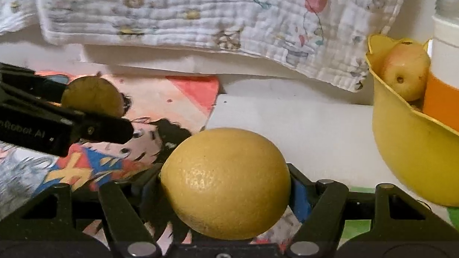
[request] Grasp planning: width of the yellow lemon seen at (225, 182)? (in cm) Digits only.
[reply] 5.1
[request] Between the yellow bowl and the yellow lemon seen at (225, 182), which is nearer the lens?
[reply] yellow lemon
